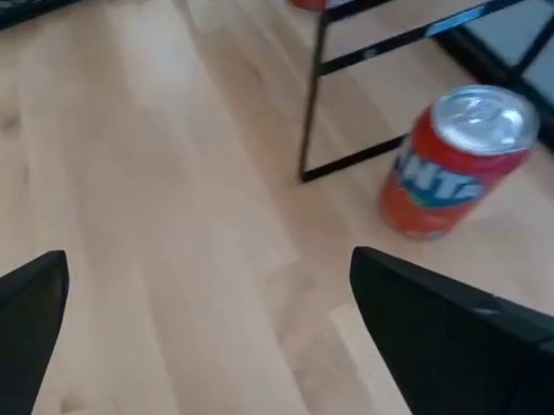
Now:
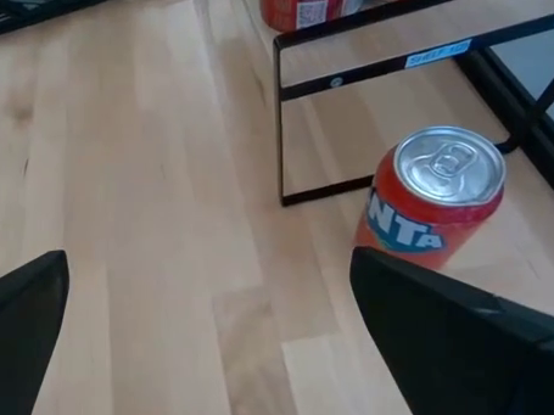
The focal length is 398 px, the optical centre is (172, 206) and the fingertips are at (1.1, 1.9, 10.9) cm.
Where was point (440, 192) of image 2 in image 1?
[480, 143]
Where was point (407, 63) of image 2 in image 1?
[426, 33]
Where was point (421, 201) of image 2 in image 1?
[465, 153]
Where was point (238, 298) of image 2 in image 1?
[278, 275]
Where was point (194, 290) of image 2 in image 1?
[232, 273]
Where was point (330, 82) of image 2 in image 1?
[363, 53]
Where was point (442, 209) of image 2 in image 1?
[485, 159]
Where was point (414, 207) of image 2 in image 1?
[458, 160]
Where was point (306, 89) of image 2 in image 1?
[343, 62]
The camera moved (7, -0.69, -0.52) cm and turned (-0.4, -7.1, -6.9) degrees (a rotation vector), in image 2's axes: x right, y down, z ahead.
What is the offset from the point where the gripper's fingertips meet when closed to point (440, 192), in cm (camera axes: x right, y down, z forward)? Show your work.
Same point in image 1: (480, 143)
Lens distortion: small
Without the rotation = (480, 143) rotated by (0.4, 7.1, 6.9) degrees = (574, 178)
Shift in x = 574 - 440 = 134 px
Pixels from centre = 574 - 172 = 402 px
Depth = (focal length * move right - pixels from centre * move ahead) / shift = (398 * 7 - 402 * (-0.52)) / 134 = (2786 - (-209.04)) / 134 = 2995.04 / 134 = 22.4 cm
Right of the camera ≈ 15.3 cm
Down from the camera ≈ -0.8 cm
From the fingertips = (right, down, depth) - fingertips = (15.3, -0.8, 22.4) - (1.1, 1.9, 10.9) = (14.2, -2.7, 11.5) cm
If I closed now, would that point be between the fingertips? no
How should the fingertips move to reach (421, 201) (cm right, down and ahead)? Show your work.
Same point in image 1: (465, 153)
Lens distortion: small
Without the rotation = (465, 153) rotated by (0.4, 7.1, 6.9) degrees = (554, 187)
Shift in x = 554 - 421 = 133 px
Pixels from centre = 554 - 172 = 382 px
Depth = (focal length * move right - pixels from centre * move ahead) / shift = (398 * 7 - 382 * (-0.52)) / 133 = (2786 - (-198.64)) / 133 = 2984.64 / 133 = 22.4 cm
Right of the camera ≈ 14.2 cm
Down from the camera ≈ -0.3 cm
From the fingertips = (right, down, depth) - fingertips = (14.2, -0.3, 22.4) - (1.1, 1.9, 10.9) = (13.1, -2.2, 11.5) cm
If I closed now, would that point be between the fingertips? no
